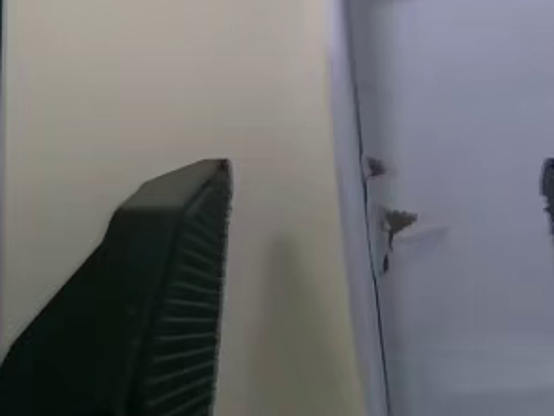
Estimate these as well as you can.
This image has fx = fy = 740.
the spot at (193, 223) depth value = 8.0 cm
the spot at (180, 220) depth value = 7.8 cm
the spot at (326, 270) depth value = 12.0 cm
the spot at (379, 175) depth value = 12.1 cm
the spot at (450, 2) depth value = 12.4 cm
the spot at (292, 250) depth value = 12.1 cm
